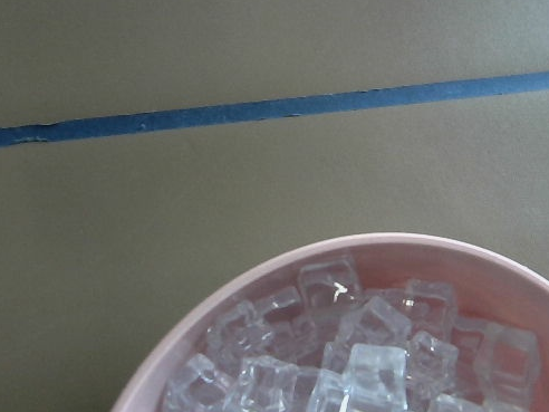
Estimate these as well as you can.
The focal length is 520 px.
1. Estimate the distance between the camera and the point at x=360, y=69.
I'd say 10.9 inches.
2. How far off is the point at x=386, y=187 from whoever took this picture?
About 10.8 inches from the camera.
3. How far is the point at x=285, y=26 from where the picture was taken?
Looks like 10.8 inches.
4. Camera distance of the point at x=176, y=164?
Depth: 10.6 inches.
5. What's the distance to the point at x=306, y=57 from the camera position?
I'd say 10.8 inches.
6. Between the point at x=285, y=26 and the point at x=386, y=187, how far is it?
4.0 inches or so.
